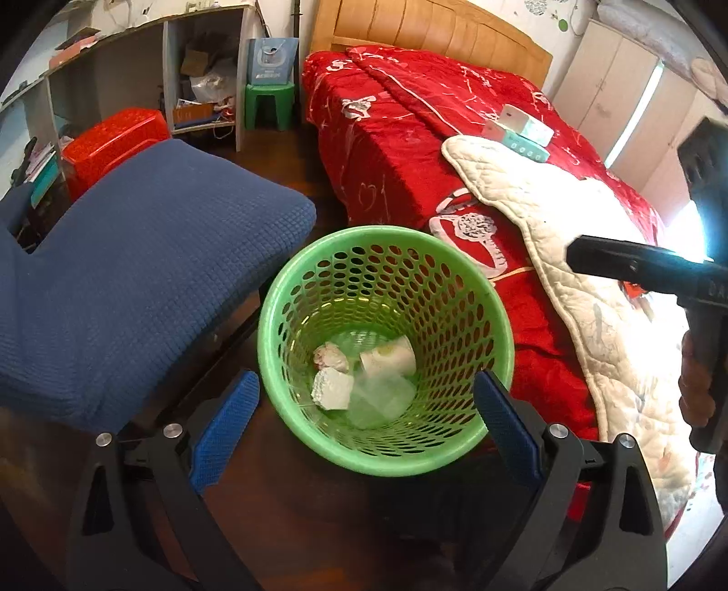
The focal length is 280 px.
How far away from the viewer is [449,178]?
1.448 feet

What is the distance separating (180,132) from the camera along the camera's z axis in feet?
3.10

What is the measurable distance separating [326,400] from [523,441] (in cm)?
37.5

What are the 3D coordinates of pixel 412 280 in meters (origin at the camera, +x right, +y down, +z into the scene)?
(0.064, -0.020, 0.387)

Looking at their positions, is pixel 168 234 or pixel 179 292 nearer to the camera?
pixel 179 292

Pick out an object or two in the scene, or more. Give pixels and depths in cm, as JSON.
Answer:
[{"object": "green bin", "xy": [387, 459], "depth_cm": 22.0}]

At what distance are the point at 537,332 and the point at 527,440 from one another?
0.28 meters

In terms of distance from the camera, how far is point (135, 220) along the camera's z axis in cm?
28.4

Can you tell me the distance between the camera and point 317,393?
406mm

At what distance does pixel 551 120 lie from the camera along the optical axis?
3.902 ft

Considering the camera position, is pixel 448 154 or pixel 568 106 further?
pixel 568 106

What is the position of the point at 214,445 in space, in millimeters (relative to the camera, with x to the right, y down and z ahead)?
(-47, 47, 68)

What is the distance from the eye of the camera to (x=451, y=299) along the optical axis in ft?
1.19

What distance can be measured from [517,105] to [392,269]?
1.52 m

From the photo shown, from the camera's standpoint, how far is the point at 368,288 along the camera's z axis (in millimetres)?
417

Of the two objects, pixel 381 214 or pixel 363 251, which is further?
pixel 381 214

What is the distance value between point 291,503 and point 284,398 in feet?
1.59

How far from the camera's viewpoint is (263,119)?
1295mm
